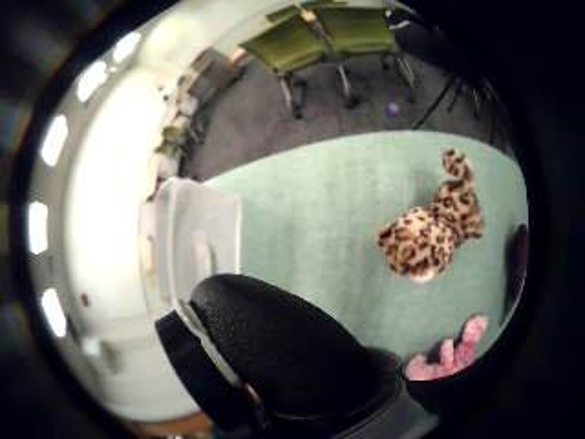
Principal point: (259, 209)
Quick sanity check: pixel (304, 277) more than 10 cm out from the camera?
yep

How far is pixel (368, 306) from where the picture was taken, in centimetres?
Its depth is about 16.8 cm.

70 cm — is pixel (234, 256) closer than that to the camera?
yep

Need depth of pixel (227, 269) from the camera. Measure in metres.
Pixel (227, 269) sits about 0.315 m away.

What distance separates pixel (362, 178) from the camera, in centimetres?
20.4 cm, roughly.

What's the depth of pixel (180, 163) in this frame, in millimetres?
That's 2598 mm.

